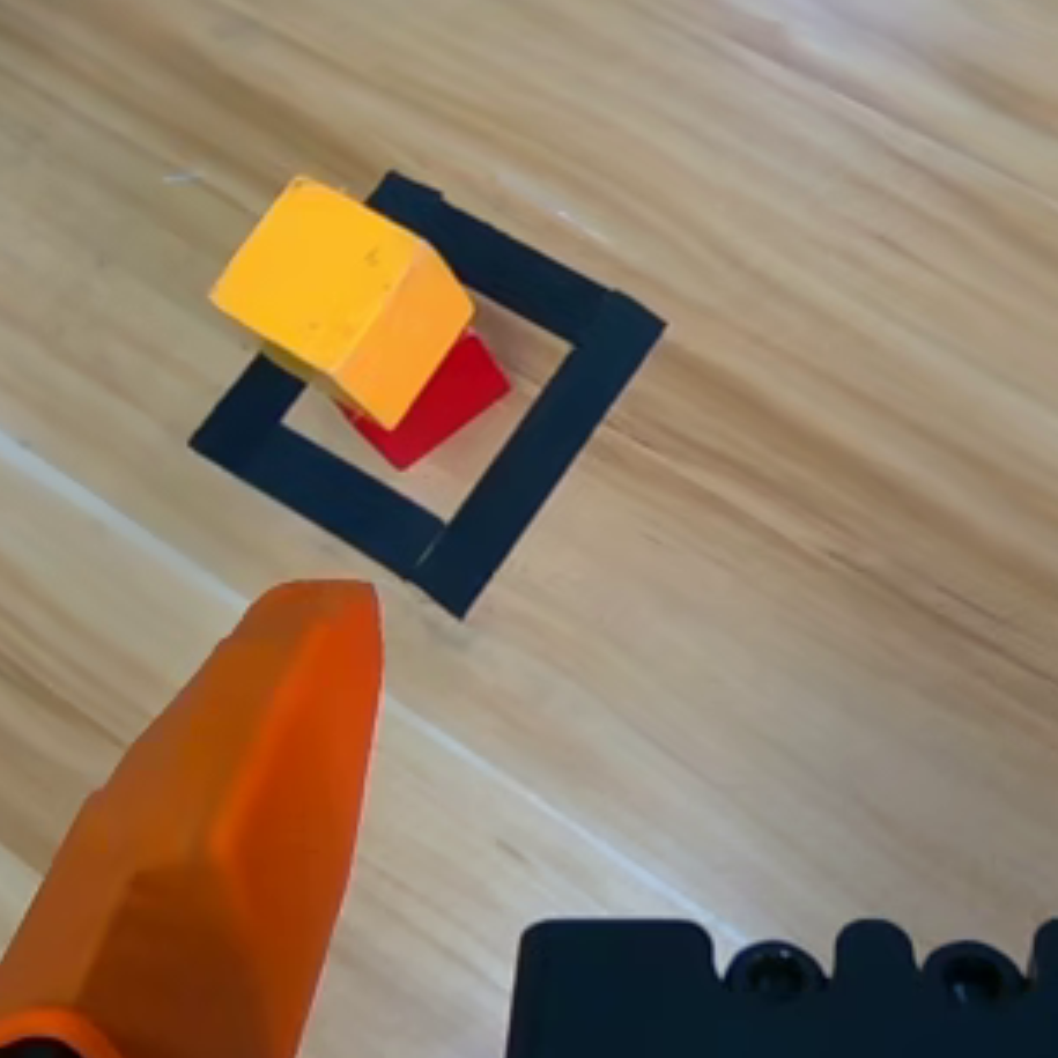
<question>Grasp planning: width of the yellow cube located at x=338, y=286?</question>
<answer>Something like 53 millimeters.</answer>
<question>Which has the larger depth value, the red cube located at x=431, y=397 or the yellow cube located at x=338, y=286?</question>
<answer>It's the red cube.</answer>
